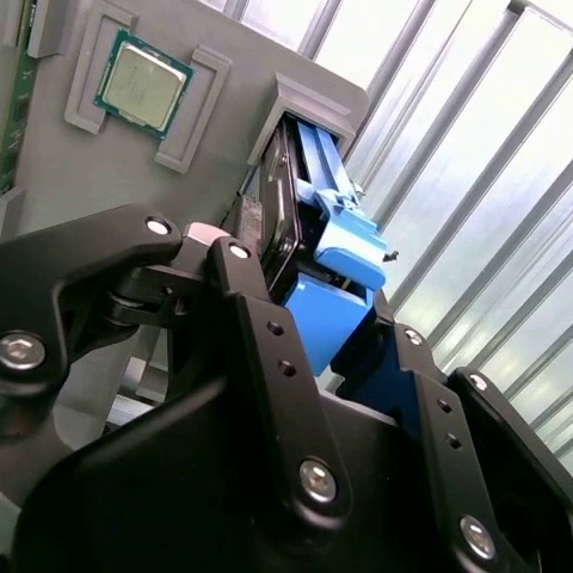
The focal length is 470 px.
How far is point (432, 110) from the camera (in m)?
0.244
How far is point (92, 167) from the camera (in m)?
0.256
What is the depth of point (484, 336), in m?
0.317
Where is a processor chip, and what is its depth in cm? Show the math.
Pixel: (143, 82)
Edge pixels: (106, 66), (179, 103)
Apparent size = √((179 - 106)² + (103 - 66)²) = 82 px
Physical size ≈ 3.7 cm
Depth = focal length × physical size / apparent size = 470 × 3.7 / 82 = 21.2 cm
